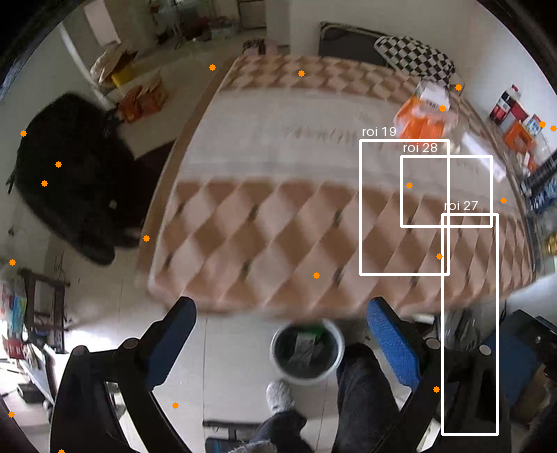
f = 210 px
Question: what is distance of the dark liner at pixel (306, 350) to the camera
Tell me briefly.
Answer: 74.3 cm or so.

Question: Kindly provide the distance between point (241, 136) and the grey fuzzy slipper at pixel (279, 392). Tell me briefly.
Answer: It's about 95.1 cm.

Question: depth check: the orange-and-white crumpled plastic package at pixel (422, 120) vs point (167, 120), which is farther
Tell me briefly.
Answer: Point (167, 120) is further.

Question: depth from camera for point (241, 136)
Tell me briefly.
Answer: 35.0 cm from the camera.

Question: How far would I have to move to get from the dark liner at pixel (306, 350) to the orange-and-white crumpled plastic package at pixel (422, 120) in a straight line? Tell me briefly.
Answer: Just about 82.4 cm.

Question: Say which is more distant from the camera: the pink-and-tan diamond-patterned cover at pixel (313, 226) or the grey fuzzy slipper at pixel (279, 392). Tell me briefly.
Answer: Probably the grey fuzzy slipper.

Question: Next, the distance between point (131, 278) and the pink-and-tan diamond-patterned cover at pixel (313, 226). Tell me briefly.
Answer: I get 120.5 cm.

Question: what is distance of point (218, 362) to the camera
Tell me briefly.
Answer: Its depth is about 86.5 cm.

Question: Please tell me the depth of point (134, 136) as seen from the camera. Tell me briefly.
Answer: Estimated at 139.0 cm.

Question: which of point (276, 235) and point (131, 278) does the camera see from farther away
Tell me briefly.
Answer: That's point (131, 278).

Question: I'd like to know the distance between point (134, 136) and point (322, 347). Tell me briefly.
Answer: Close to 206.9 cm.

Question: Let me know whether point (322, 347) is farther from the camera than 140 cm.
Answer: No.

